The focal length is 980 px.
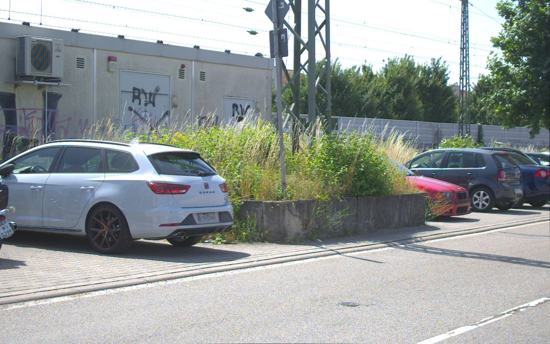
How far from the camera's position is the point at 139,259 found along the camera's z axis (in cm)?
1246

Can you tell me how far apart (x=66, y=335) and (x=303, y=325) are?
6.70ft

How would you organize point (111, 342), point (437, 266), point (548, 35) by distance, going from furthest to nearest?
point (548, 35) > point (437, 266) > point (111, 342)

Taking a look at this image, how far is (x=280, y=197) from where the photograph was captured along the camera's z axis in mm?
14759

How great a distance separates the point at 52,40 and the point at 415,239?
25.8 feet

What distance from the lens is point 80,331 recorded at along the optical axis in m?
7.89

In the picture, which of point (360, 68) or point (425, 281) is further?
point (360, 68)

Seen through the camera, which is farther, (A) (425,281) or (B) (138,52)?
(B) (138,52)

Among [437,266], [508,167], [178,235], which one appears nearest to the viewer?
[178,235]

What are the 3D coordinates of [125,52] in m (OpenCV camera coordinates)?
(-3.07, -2.40, 20.45)

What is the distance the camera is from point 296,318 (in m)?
8.92

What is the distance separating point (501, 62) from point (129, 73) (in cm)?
1606

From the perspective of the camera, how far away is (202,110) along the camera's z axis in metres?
22.5

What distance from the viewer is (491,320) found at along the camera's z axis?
8995 millimetres

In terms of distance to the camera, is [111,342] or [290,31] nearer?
[111,342]

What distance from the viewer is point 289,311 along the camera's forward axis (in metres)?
9.20

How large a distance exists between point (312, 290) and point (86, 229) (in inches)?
141

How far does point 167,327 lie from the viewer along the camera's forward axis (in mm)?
8195

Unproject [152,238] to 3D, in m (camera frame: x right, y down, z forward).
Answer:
(-1.50, 0.87, 12.18)

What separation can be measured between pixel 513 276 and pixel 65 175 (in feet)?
19.4

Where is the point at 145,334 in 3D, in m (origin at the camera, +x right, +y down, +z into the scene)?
(-1.03, 1.32, 7.88)

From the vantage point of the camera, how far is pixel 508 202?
2269 cm

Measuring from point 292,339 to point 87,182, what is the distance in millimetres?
5596
